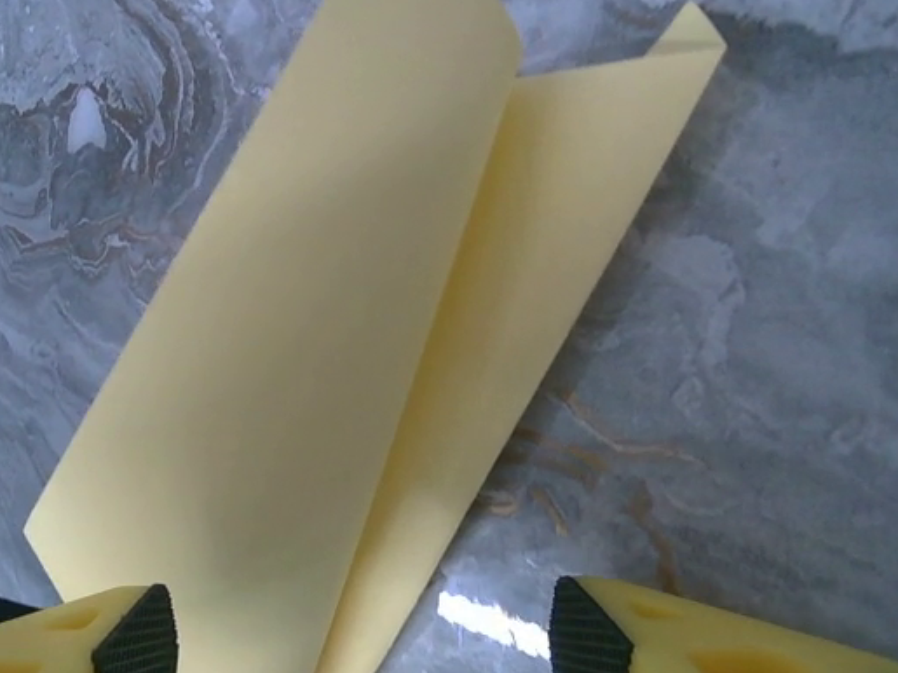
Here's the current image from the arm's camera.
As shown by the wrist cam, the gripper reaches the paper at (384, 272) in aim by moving up.
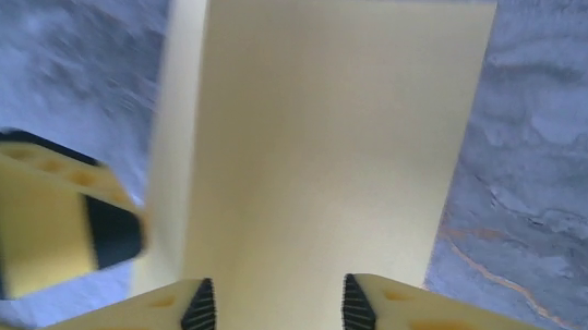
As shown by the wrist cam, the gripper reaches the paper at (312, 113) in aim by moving up.
